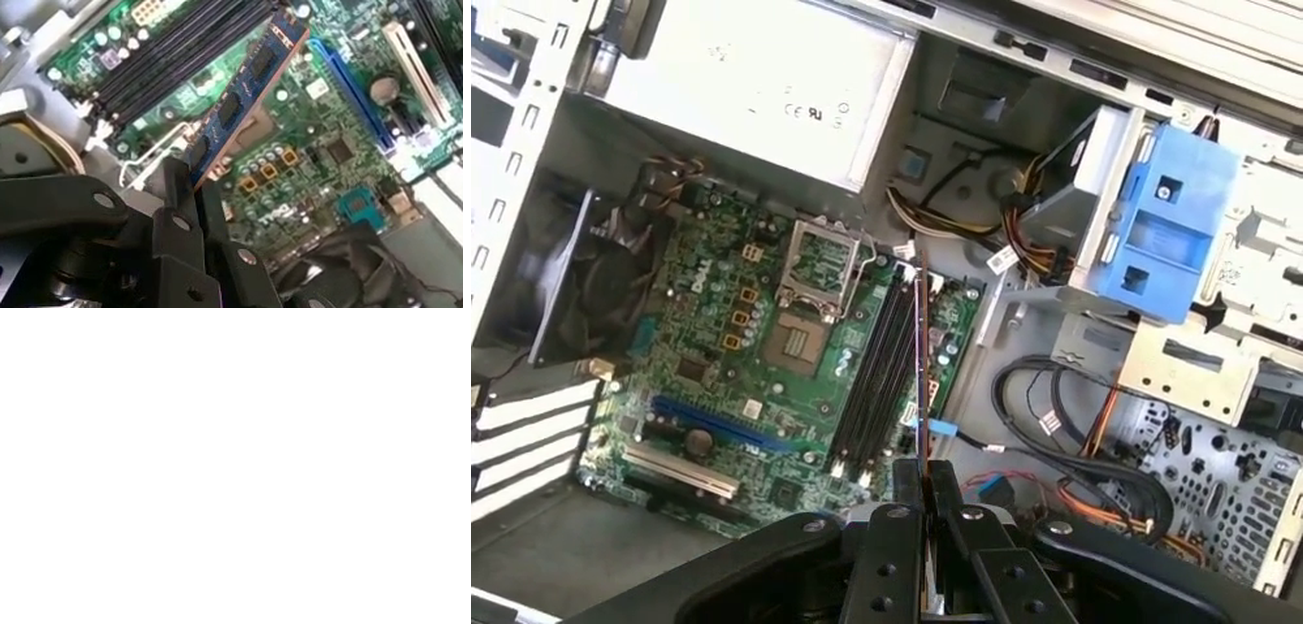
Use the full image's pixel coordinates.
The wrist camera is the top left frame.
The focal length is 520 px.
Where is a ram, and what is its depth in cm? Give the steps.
Position in the image: (248, 96)
Endpoints: (192, 177), (291, 21)
Apparent span = √((291 - 192)² + (177 - 21)²) = 185 px
Actual span ≈ 5.1 cm
Distance = focal length × actual span / apparent span = 520 × 5.1 / 185 = 14.3 cm
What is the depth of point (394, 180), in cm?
40.2
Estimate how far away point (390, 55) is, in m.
0.35
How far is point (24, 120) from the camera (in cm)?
37.8
